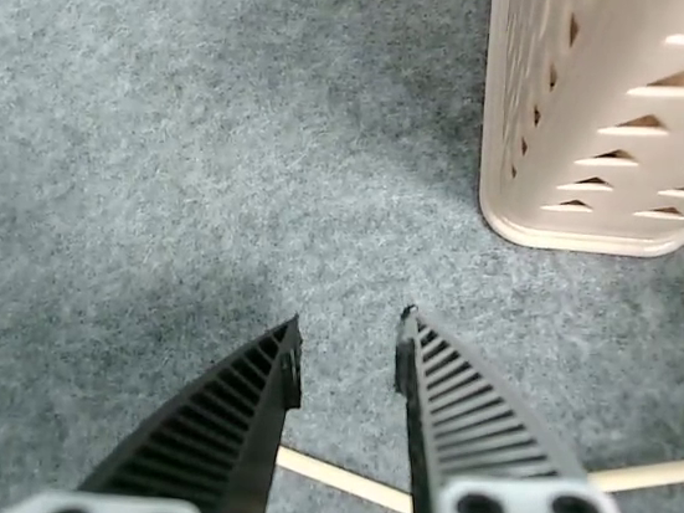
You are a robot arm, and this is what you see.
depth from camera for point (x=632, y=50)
The camera is 100 millimeters from point (x=632, y=50).
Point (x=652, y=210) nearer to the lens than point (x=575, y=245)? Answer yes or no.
yes
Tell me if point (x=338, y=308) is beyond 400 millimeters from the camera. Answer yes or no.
no
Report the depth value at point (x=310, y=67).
That's 221 millimeters.
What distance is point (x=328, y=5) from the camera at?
230 millimeters.
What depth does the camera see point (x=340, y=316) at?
Close to 191 millimeters.
